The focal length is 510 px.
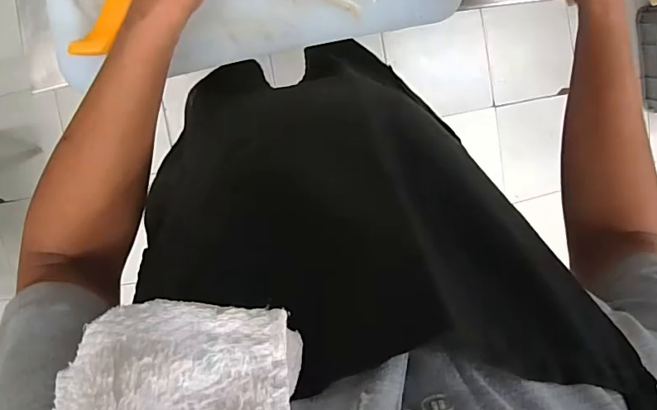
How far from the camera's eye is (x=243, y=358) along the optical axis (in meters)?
0.17

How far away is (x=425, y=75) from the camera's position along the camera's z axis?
1.35 m

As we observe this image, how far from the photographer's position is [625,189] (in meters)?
0.35

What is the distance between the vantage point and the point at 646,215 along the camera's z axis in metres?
0.35

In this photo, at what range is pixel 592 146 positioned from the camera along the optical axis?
362mm

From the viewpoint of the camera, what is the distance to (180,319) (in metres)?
0.17

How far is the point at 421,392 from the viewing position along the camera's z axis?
19.1 cm

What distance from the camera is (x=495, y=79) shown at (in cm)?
131.7
